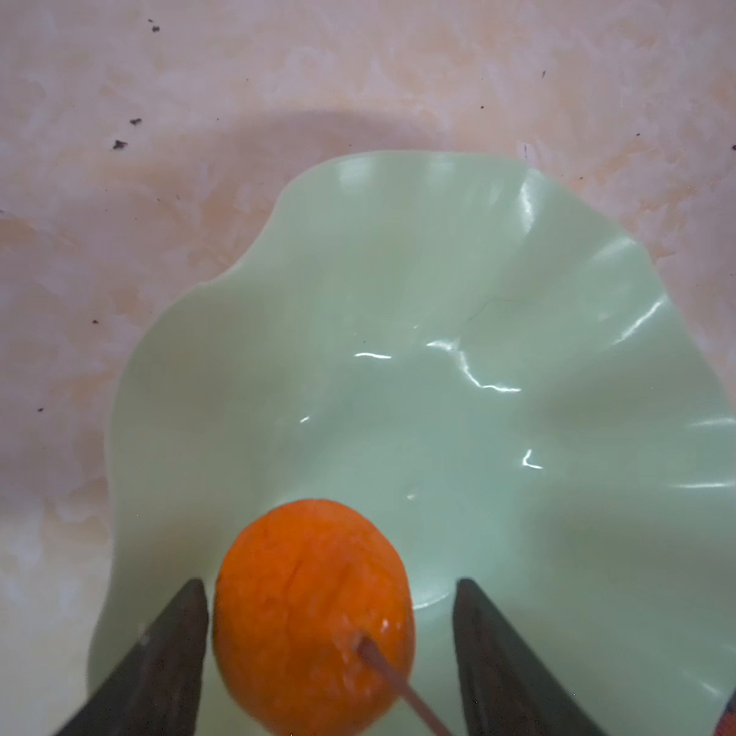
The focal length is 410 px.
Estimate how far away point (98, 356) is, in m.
0.155
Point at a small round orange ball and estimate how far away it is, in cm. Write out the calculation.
Position in the image: (311, 612)
Edge pixels: (213, 617), (414, 617)
Span in the image = 414 - 213 = 201 px
Actual span ≈ 4.3 cm
Distance = focal length * actual span / span in the image = 410 * 4.3 / 201 = 8.8 cm
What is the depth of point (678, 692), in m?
0.151
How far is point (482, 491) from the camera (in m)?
0.192
